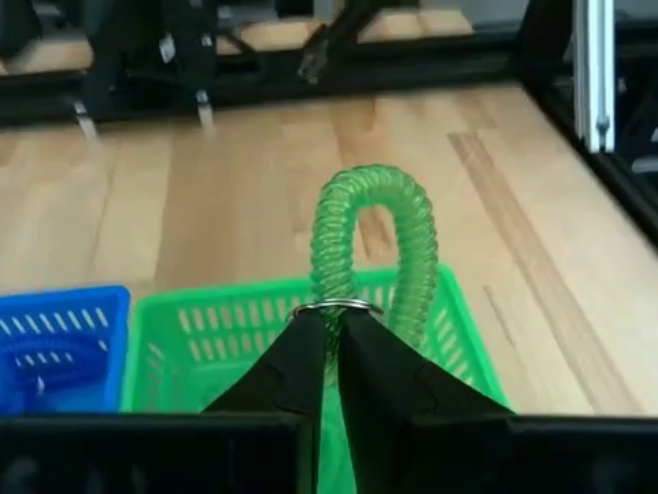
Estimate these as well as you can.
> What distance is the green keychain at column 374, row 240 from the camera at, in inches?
12.0
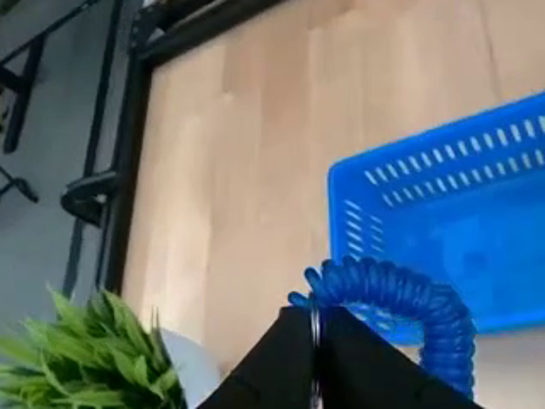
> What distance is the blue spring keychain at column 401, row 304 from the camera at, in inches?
4.5
